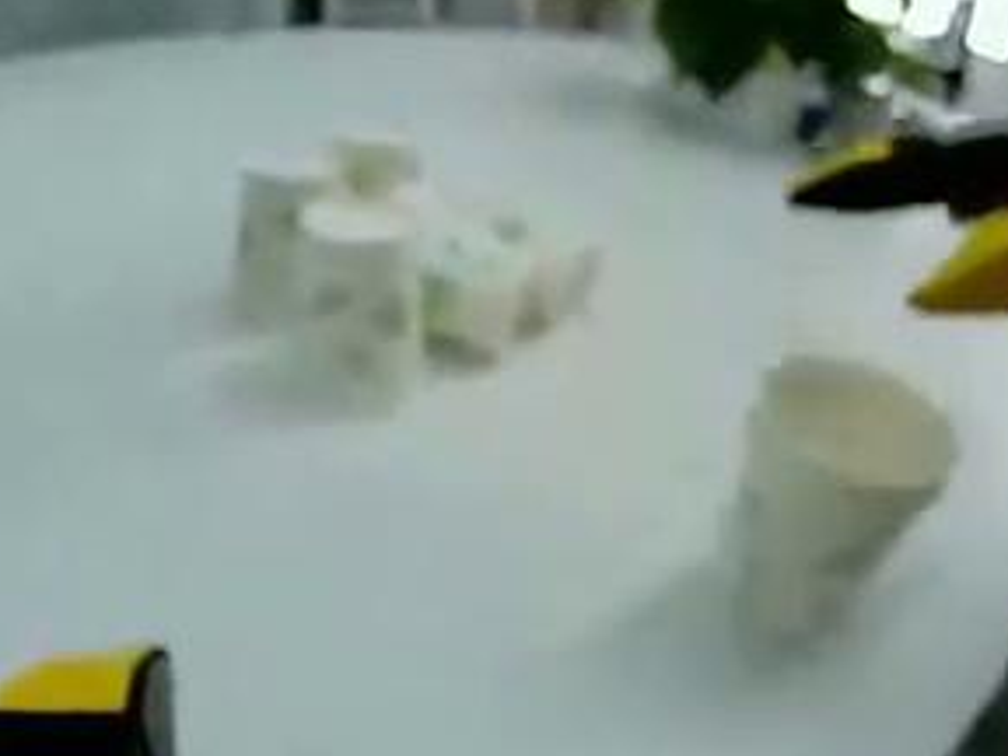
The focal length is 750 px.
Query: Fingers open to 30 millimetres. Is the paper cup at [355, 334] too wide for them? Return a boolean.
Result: true
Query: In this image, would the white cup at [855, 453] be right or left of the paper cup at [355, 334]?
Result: right
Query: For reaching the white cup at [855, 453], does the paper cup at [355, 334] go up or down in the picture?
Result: down
